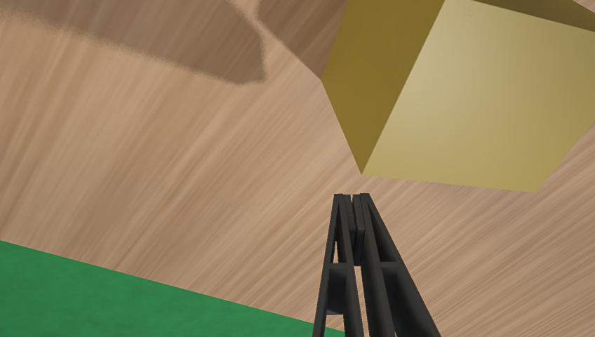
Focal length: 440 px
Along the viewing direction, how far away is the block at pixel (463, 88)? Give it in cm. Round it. 11
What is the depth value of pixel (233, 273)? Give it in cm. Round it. 24
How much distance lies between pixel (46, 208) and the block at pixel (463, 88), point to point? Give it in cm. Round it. 17
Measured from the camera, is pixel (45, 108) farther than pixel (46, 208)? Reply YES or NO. NO.
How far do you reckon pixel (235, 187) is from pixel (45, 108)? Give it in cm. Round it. 8
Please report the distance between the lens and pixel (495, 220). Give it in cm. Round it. 25
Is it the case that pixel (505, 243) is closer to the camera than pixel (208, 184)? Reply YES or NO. NO.
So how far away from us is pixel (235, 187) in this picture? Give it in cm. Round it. 20
